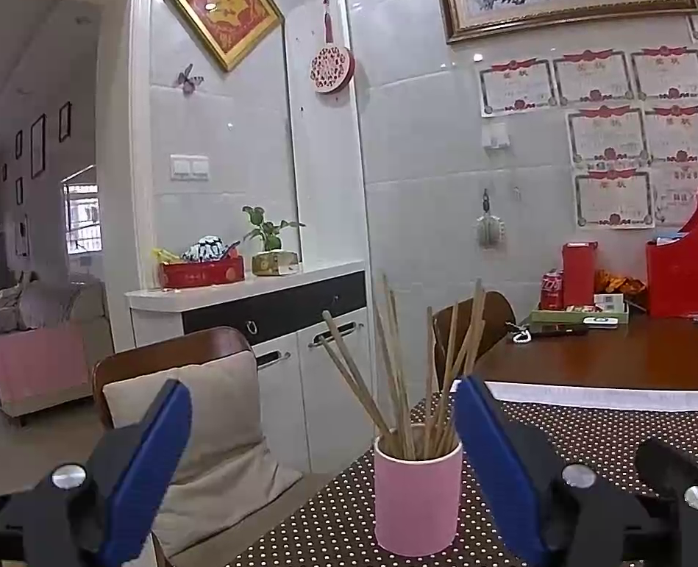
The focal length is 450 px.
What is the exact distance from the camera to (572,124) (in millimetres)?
1262

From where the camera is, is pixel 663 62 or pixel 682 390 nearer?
pixel 682 390

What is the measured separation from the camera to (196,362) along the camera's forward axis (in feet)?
3.09

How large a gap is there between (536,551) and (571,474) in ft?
0.06

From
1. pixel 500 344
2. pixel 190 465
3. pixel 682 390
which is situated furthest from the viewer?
pixel 500 344

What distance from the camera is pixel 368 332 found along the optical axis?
70.44 inches

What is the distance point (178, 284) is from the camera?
1250mm

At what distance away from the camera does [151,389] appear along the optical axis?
822 mm

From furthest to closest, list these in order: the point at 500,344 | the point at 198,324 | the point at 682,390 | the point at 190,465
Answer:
the point at 198,324, the point at 500,344, the point at 190,465, the point at 682,390

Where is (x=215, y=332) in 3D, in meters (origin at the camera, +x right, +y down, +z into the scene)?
(-0.315, 0.119, 1.043)

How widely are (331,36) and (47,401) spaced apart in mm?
2507

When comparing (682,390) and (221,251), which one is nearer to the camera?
(682,390)

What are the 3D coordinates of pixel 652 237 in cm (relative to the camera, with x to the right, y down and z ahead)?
(94.2, -13.3, 116.6)

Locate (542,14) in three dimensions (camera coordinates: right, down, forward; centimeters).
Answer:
(66.6, -89.0, 122.4)

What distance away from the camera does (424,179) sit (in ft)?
5.25

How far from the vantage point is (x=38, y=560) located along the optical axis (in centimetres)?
4.9

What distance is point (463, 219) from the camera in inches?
60.63

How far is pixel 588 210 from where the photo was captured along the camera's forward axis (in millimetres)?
1281

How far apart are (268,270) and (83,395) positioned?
1844mm

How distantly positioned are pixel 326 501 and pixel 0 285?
540.5 cm

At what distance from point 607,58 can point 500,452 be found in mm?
1522

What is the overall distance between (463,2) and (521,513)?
67.45 inches

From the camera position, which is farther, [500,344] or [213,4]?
[213,4]
